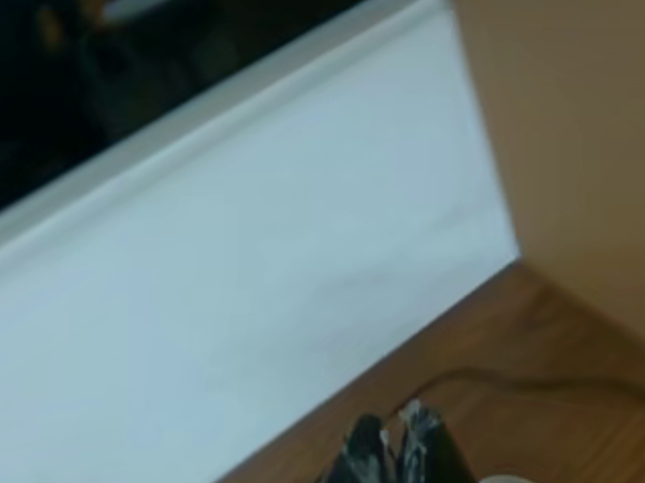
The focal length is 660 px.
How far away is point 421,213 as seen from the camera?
742 millimetres

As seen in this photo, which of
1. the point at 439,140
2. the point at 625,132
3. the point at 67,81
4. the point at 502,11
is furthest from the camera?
the point at 67,81

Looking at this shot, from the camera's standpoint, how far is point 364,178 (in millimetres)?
686

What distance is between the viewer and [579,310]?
0.760 metres

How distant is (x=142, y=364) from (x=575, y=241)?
1.527 ft

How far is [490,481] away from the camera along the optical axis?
64.4 centimetres

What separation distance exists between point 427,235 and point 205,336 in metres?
0.275

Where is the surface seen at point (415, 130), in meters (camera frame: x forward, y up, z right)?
(0.690, 0.118, 0.100)

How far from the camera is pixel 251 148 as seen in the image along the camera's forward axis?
61.4 centimetres

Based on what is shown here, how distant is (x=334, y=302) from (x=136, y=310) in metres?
0.215

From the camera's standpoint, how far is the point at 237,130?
0.604 m

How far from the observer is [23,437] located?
0.630 meters

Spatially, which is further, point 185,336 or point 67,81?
point 67,81

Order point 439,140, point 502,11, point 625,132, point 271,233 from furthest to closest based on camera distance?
point 439,140 > point 271,233 > point 502,11 > point 625,132

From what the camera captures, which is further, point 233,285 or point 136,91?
point 136,91

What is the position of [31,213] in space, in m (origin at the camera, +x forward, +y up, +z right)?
(0.579, 0.024, -0.245)

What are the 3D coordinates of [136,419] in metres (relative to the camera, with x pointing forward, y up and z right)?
(0.680, -0.180, -0.186)

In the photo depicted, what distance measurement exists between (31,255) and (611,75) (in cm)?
49.5

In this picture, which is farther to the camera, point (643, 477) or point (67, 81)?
point (67, 81)

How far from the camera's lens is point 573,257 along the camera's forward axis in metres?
0.714

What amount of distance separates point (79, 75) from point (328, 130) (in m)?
1.659

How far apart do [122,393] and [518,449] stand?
0.401 metres

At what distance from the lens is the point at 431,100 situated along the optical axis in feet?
2.238
